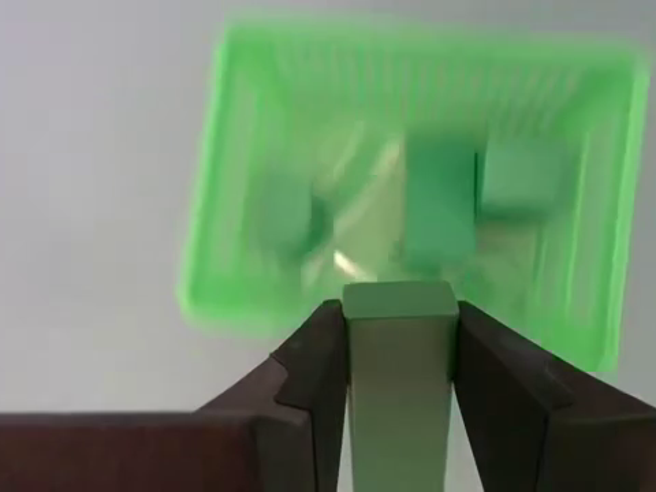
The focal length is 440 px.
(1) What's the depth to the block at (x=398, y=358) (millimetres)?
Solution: That's 96 mm.
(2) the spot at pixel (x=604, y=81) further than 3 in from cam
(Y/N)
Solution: Y
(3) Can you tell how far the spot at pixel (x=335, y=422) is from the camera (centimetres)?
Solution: About 8.3 cm.
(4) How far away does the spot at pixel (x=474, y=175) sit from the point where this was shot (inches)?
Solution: About 7.3 in.
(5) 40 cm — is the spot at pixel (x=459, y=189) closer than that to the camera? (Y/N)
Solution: Y
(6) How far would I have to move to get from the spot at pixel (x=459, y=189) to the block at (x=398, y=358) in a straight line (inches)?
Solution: 4.4 in or so.
